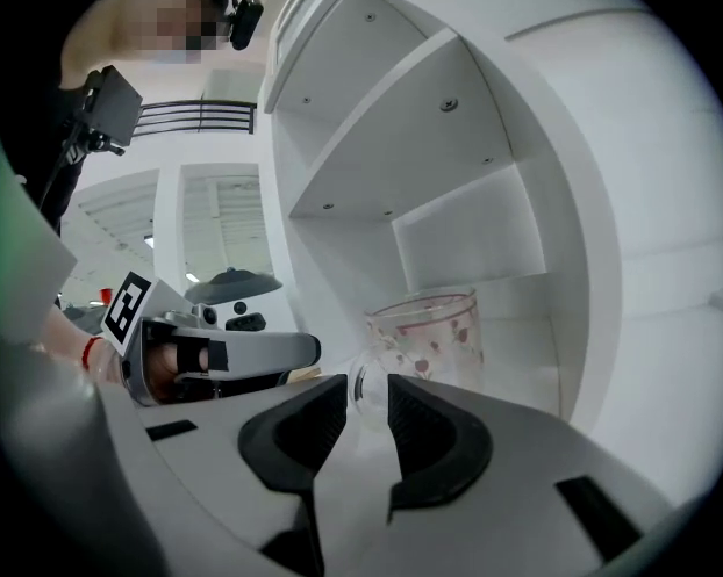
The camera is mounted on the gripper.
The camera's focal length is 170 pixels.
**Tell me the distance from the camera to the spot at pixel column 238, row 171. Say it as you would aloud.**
One hundred forty-four centimetres

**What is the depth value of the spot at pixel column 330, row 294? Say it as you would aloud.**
Twenty-six centimetres

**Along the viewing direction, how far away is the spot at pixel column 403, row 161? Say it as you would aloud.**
Seventeen centimetres

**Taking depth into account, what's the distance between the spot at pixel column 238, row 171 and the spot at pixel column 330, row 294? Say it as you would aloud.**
Two hundred thirteen centimetres

